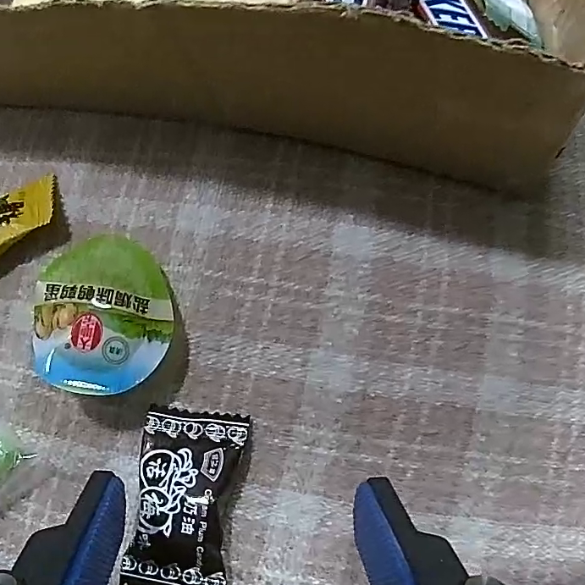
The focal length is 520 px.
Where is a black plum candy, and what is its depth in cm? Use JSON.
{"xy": [185, 498], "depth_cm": 12.8}
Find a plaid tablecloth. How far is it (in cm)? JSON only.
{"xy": [528, 344], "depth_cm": 13.1}
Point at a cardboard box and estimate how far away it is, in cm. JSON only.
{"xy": [232, 64], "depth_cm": 11.9}
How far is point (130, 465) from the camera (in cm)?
14.1
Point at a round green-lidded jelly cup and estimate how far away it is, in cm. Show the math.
Location: (105, 314)
Opposite edges: (31, 315), (179, 315)
Span in the image = 179 - 31 = 148 px
Actual span ≈ 4.1 cm
Depth = focal length × actual span / span in the image = 520 × 4.1 / 148 = 14.4 cm
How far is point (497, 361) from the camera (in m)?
0.132
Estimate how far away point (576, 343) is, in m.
0.128
